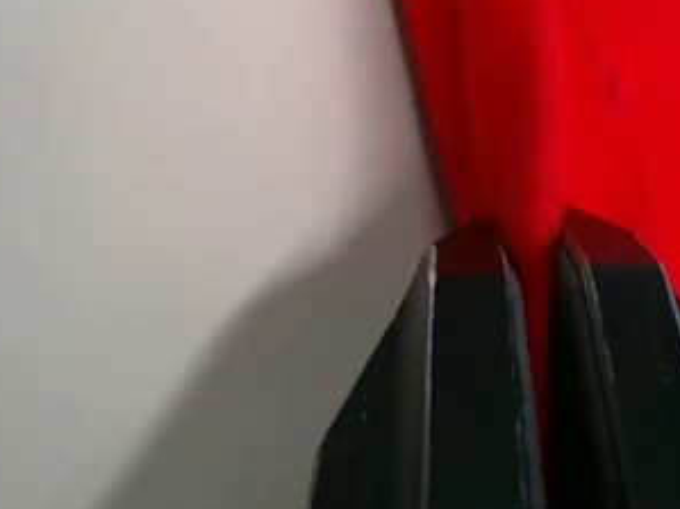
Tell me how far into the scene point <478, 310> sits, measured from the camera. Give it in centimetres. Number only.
7.0

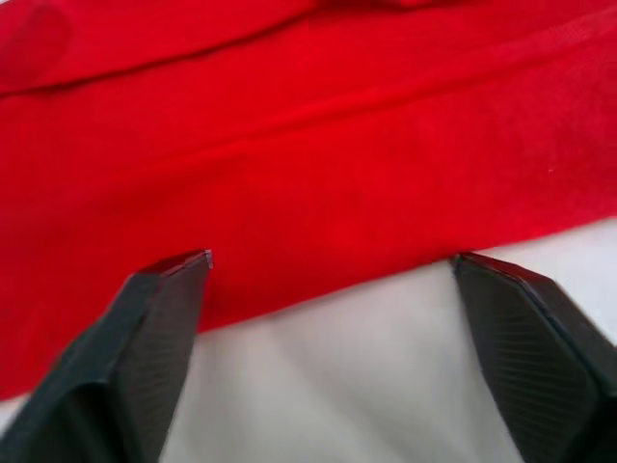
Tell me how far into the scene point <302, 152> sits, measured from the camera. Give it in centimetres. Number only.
11.5

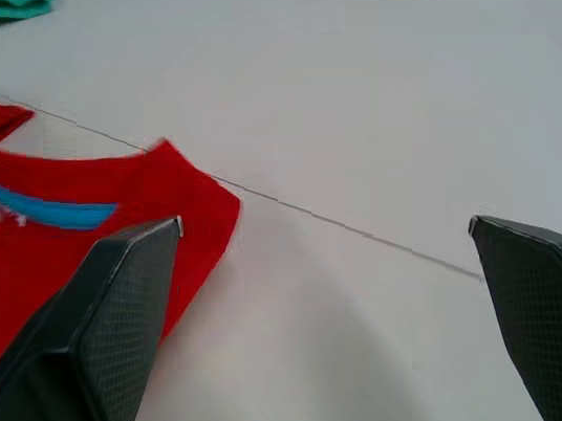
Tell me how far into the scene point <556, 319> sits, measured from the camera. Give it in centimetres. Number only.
6.8

